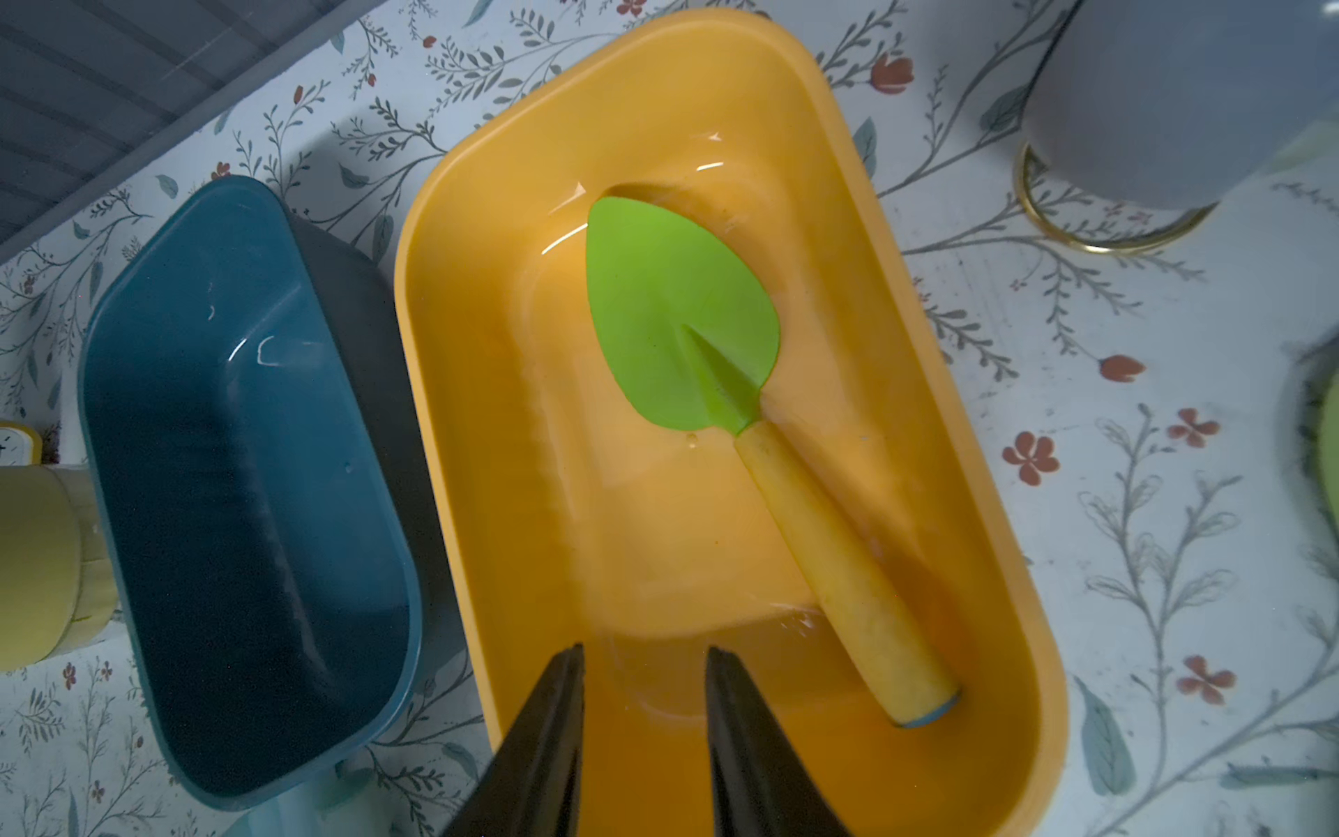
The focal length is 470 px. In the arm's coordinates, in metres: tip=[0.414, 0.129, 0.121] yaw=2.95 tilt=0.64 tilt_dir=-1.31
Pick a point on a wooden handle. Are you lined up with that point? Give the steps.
Wooden handle: at (913, 687)
Where the gripper would land if lowered vertically: (730, 570)
Error right in the image ≈ 0.060 m
Error up in the image ≈ -0.020 m
Image right, in the arm's axes = (cos(yaw), sin(yaw)) = (cos(2.95), sin(2.95)) = (-0.982, 0.190)
Image up, in the arm's axes = (-sin(yaw), cos(yaw)) = (-0.190, -0.982)
Move = error right × image right + error up × image up = 0.060 × (-0.982, 0.190) + (-0.020) × (-0.190, -0.982) = (-0.055, 0.031) m
Target = tip + move = (0.414, 0.129) + (-0.055, 0.031) = (0.359, 0.160) m
Length of the move = √((-0.055)² + 0.031²) = 0.063 m
Lined up (within 0.02 m)? 0.063 ≥ 0.02, so no
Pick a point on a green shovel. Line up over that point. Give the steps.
Green shovel: at (681, 306)
Where the gripper would land if lowered vertically: (730, 570)
Error right in the image ≈ -0.018 m
Error up in the image ≈ 0.102 m
Image right, in the arm's axes = (cos(yaw), sin(yaw)) = (cos(2.95), sin(2.95)) = (-0.982, 0.190)
Image up, in the arm's axes = (-sin(yaw), cos(yaw)) = (-0.190, -0.982)
Move = error right × image right + error up × image up = -0.018 × (-0.982, 0.190) + 0.102 × (-0.190, -0.982) = (-0.002, -0.104) m
Target = tip + move = (0.414, 0.129) + (-0.002, -0.104) = (0.412, 0.025) m
Length of the move = √((-0.002)² + (-0.104)²) = 0.104 m
Lined up before moving (within 0.02 m)? 0.104 ≥ 0.02, so no
